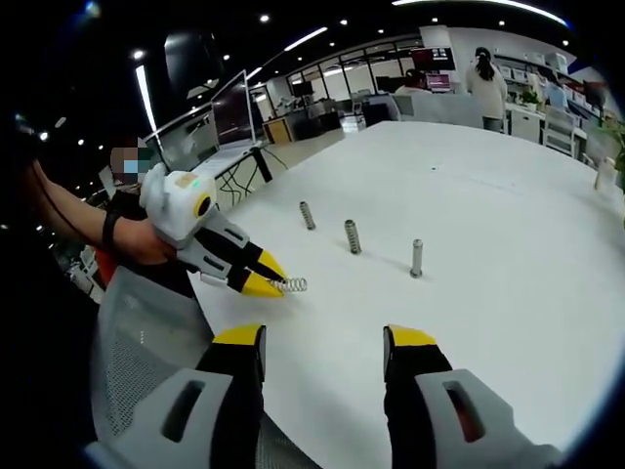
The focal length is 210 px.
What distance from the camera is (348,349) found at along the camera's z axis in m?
0.21

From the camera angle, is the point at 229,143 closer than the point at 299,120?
Yes

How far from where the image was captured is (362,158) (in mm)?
622

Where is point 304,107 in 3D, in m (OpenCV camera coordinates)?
(-0.420, -3.317, 4.489)

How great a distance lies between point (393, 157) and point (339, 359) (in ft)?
1.86

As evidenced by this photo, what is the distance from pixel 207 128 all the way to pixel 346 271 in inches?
247.71

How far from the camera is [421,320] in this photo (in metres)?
0.20

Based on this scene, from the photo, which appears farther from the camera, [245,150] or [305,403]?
[245,150]

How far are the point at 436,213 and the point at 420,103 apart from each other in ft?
3.57

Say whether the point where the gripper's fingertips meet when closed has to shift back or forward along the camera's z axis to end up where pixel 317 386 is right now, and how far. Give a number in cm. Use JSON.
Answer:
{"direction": "forward", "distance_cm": 5.5}

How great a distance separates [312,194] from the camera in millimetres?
512

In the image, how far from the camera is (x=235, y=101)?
505 millimetres

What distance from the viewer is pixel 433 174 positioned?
43.7cm

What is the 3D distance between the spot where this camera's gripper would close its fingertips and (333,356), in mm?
105

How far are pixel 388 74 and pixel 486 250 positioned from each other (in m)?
6.09

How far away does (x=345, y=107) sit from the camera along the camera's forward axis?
15.538 ft

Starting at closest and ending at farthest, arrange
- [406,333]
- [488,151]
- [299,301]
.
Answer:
[406,333] → [299,301] → [488,151]

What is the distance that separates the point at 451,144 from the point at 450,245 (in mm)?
530

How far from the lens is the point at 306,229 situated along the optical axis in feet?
1.34

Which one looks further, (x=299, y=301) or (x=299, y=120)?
(x=299, y=120)

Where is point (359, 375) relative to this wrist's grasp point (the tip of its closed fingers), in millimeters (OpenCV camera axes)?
(37, 80, 53)

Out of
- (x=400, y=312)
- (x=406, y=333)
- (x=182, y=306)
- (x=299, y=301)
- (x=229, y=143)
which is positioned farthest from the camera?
(x=229, y=143)

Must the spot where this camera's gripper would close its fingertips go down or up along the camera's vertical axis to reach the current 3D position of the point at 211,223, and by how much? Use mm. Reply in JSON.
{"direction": "up", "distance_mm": 81}

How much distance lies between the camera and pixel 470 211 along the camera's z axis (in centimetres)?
30.7

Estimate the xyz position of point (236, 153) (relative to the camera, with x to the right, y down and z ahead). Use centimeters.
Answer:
(-25.5, -25.9, 55.6)

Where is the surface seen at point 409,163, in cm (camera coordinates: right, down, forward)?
(24.6, -20.8, 51.0)

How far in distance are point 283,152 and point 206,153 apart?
8.444ft
